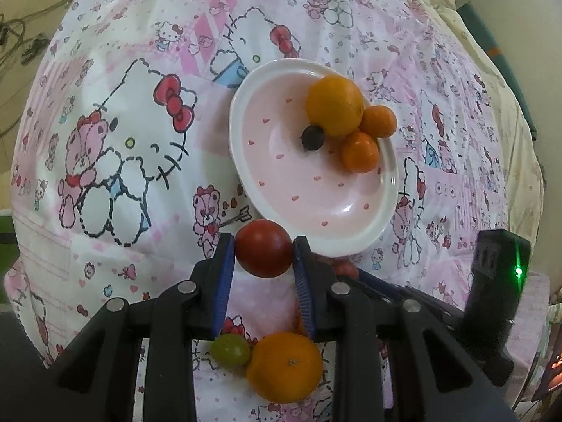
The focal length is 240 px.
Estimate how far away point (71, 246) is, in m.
0.120
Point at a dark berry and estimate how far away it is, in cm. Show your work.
Position in the image: (312, 137)
Endpoints: (308, 126), (316, 149)
Size in pixels = sqrt((316 - 308)^2 + (149 - 126)^2) = 24 px
True size: about 2.4 cm
Depth = focal length * true size / size in pixels = 240 * 2.4 / 24 = 24.0 cm
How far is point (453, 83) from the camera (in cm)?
42.0
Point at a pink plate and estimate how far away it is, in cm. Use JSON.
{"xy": [305, 190], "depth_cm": 22.1}
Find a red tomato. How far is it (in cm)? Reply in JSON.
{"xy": [262, 244], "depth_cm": 11.5}
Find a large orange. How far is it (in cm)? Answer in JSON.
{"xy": [283, 371], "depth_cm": 13.0}
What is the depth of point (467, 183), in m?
0.341
